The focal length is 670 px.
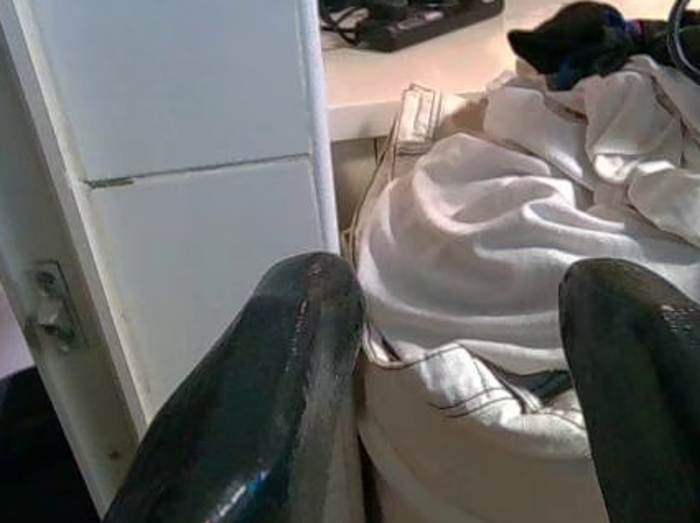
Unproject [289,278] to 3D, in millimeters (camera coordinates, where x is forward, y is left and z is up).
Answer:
(84, 8, -2)

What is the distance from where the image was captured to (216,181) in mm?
336

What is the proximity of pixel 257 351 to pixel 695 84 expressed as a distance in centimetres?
35.2

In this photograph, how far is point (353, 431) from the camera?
440mm

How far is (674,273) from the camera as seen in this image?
0.303 meters

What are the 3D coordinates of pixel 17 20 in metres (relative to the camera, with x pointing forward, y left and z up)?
(0.272, 0.135, 0.098)

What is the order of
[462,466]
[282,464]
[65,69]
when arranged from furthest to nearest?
[462,466] > [65,69] > [282,464]

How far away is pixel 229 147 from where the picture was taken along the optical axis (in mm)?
330

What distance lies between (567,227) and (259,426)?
283mm

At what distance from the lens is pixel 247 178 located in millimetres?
340

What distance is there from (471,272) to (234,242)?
0.124m

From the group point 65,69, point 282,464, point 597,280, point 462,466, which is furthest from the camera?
point 462,466

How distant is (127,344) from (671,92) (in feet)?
1.078

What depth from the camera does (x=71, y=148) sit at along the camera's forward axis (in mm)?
308

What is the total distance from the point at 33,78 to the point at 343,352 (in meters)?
0.253

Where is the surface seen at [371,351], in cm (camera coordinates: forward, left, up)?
(36.4, -1.2, -4.8)

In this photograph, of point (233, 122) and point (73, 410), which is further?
point (73, 410)

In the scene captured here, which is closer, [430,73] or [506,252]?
[506,252]

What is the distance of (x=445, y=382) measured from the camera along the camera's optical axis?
324 millimetres

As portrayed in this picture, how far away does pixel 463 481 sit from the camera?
0.363 meters

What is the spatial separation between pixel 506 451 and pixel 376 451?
123 millimetres

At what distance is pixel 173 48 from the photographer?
0.299 metres

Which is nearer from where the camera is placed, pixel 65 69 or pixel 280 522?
pixel 280 522
